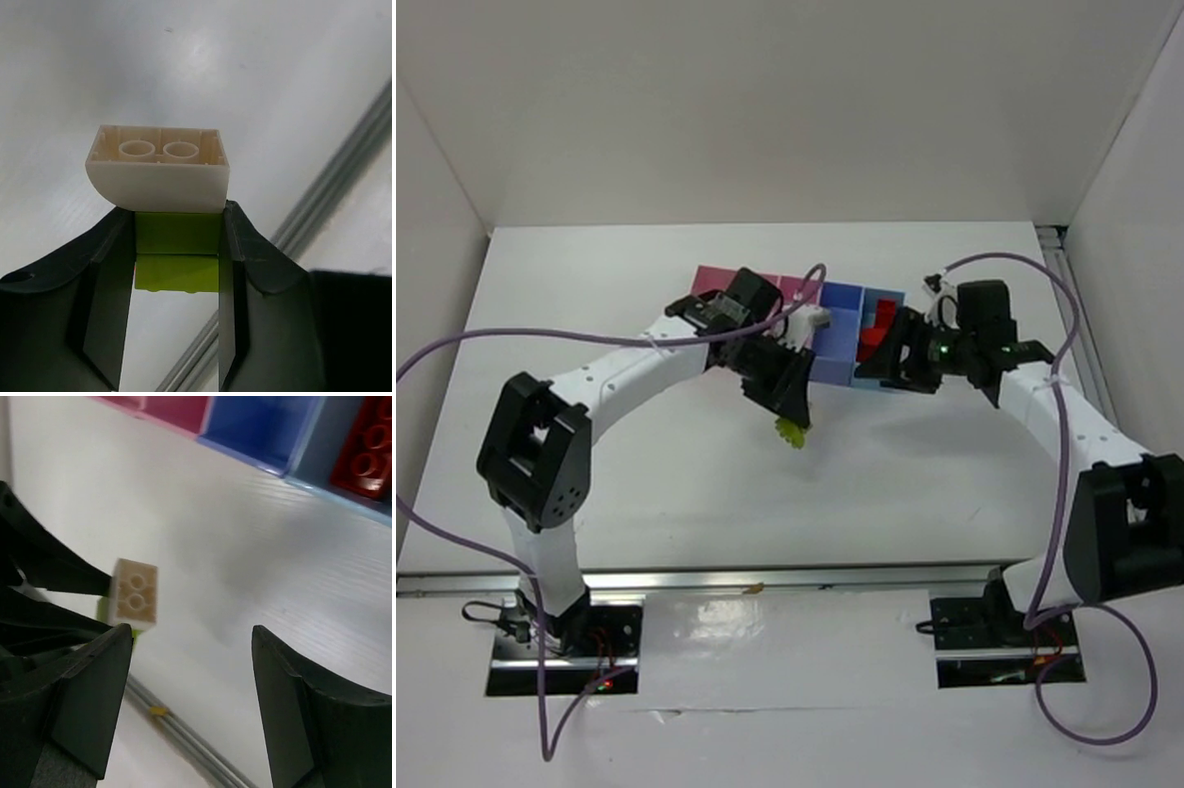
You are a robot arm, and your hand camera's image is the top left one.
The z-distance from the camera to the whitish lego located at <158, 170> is 0.123 m.
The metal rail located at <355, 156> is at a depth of 0.355 m.
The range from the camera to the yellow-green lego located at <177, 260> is 0.141 m.
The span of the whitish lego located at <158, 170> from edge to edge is 0.047 m.
